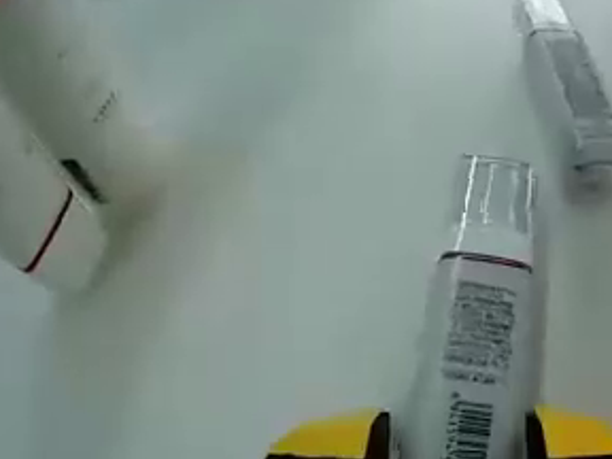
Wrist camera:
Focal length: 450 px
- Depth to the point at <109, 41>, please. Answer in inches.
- 13.0 inches
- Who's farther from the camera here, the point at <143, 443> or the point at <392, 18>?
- the point at <392, 18>
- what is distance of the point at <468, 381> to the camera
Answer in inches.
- 3.7 inches
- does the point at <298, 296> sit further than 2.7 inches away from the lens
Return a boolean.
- true
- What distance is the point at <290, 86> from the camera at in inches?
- 9.0 inches
